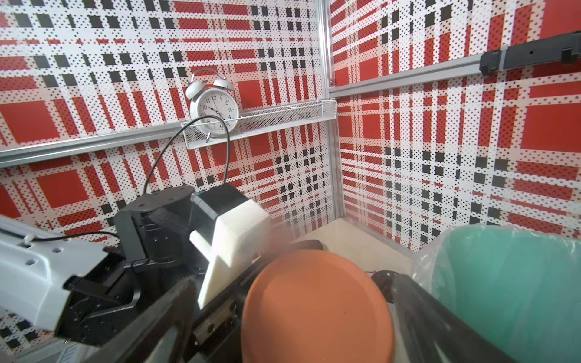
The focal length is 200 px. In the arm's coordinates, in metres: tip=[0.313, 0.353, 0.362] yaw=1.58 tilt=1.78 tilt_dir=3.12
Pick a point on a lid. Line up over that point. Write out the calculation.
Lid: at (317, 308)
Spot straight below the gripper: (300, 343)
Offset right in the picture ≈ 0.011 m
Offset up in the picture ≈ 0.017 m
Picture right, in the arm's axes = (cos(yaw), sin(yaw)) = (cos(1.58), sin(1.58)) = (-0.009, 1.000)
Picture up, in the arm's axes = (-sin(yaw), cos(yaw)) = (-1.000, -0.009)
Move = offset right × picture right + offset up × picture up = 0.011 × (-0.009, 1.000) + 0.017 × (-1.000, -0.009) = (-0.017, 0.011) m
Target = tip + move = (0.313, 0.353) + (-0.017, 0.011) = (0.296, 0.364) m
Length of the move = √((-0.017)² + 0.011²) = 0.02025 m
Lined up before moving (within 0.02 m)? 0.02025 ≥ 0.02, so no
